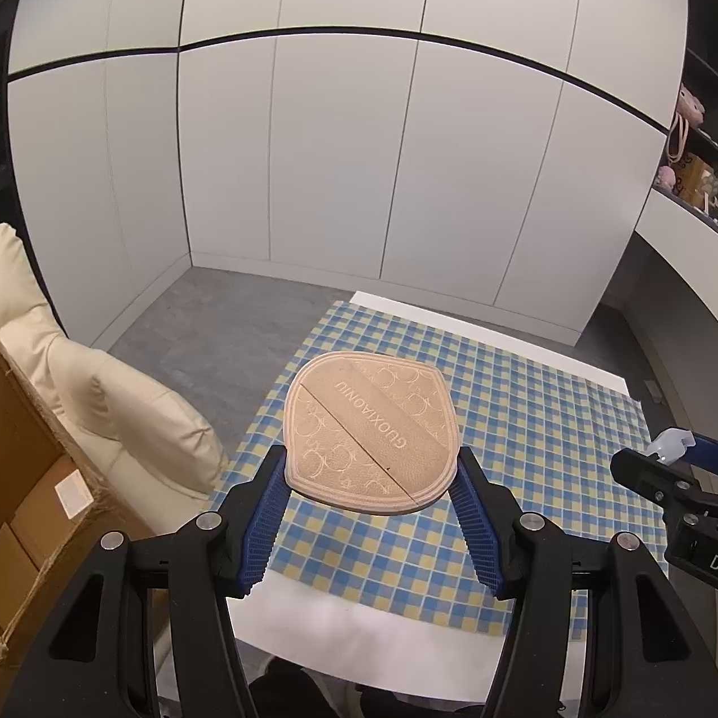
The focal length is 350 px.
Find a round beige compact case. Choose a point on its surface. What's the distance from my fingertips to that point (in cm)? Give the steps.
Where the fingertips would meet: at (366, 456), depth ~ 13.1 cm
Round beige compact case: at (368, 424), depth ~ 11.8 cm
Forward = object depth - fingertip depth = 11.8 - 13.1 = -1.3 cm
Right of the fingertips ~ 0.1 cm
Down from the fingertips ~ -1.5 cm
Straight-line distance = sqrt(forward**2 + right**2 + down**2) = sqrt((-1.3)**2 + 0.1**2 + (-1.5)**2) = 2.0 cm
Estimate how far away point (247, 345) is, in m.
1.136
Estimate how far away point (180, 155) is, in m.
1.073
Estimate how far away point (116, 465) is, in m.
0.359
